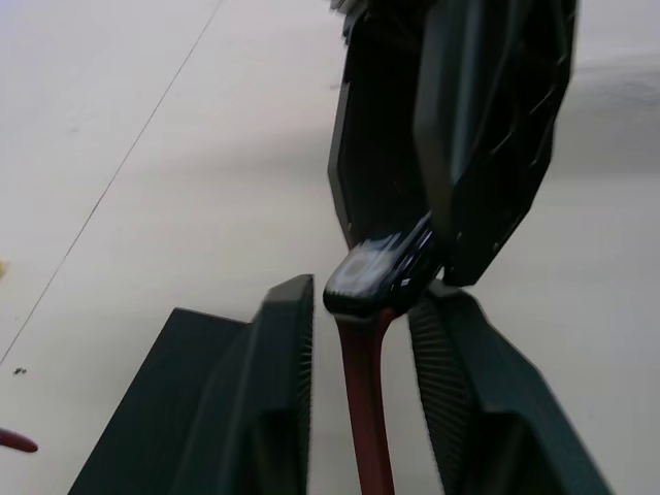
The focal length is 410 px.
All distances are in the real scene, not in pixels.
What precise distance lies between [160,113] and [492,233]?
32.4 centimetres

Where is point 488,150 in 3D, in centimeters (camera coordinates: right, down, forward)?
(2.9, -1.8, 7.1)

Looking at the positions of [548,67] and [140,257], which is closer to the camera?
[548,67]

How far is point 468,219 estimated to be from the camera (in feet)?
0.232

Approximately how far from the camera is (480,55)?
0.216 feet

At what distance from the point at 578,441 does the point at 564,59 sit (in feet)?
0.229

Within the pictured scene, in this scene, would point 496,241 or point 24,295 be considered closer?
point 496,241

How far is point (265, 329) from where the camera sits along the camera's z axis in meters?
0.072

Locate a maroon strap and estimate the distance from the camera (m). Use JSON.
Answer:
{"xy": [366, 413], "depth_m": 0.089}

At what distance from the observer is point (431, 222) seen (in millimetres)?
72

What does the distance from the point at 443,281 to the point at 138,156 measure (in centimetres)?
28.7

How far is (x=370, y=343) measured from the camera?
0.083m

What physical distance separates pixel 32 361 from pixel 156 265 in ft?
0.260

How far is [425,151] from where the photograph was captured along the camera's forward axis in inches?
2.67

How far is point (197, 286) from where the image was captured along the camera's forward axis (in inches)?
8.49

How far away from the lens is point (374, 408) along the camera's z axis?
88mm

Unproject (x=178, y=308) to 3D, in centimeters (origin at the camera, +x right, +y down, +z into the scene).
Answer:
(-7.2, 2.8, 20.1)
